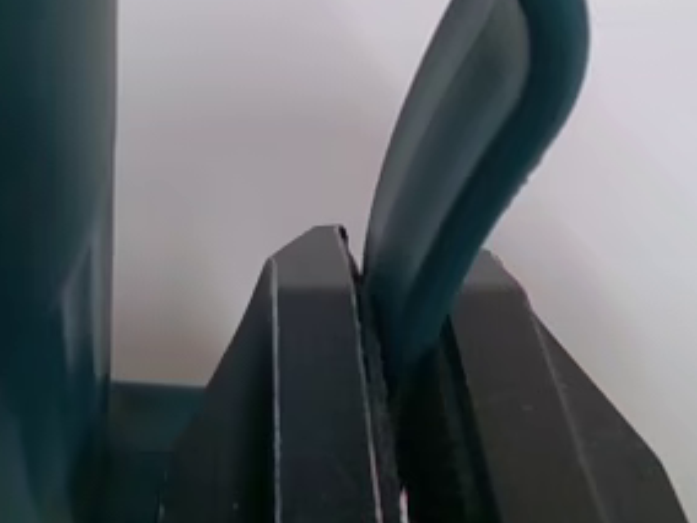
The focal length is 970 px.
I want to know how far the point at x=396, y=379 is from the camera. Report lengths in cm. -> 7.3 centimetres
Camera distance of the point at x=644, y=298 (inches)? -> 5.9 inches
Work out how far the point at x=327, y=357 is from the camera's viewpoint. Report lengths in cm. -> 6.9 centimetres
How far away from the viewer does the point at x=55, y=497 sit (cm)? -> 8.6 centimetres
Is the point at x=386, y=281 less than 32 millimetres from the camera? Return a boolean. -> False
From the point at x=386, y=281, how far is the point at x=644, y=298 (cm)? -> 8.8 centimetres
